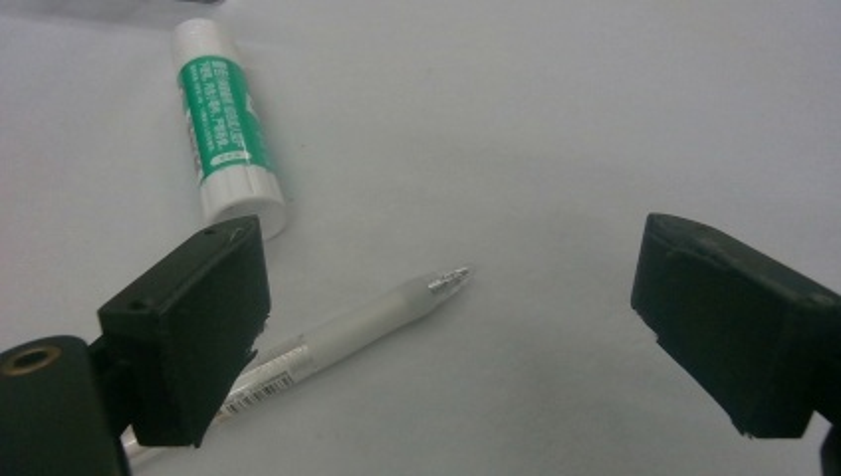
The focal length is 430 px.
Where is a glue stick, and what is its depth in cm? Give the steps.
Position in the image: (227, 123)
Opposite edges: (189, 136), (257, 123)
Size in pixels = sqrt((257 - 189)**2 + (136 - 123)**2) = 69 px
Physical size ~ 2.3 cm
Distance from the camera = focal length * physical size / size in pixels = 430 * 2.3 / 69 = 14.3 cm
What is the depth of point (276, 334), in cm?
13.5
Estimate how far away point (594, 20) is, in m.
0.201
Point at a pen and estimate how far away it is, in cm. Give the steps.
Position in the image: (338, 332)
Opposite edges: (330, 320), (348, 355)
Size in pixels = sqrt((348 - 330)**2 + (355 - 320)**2) = 39 px
Physical size ~ 1.2 cm
Distance from the camera = focal length * physical size / size in pixels = 430 * 1.2 / 39 = 13.2 cm
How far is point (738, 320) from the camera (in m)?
0.069
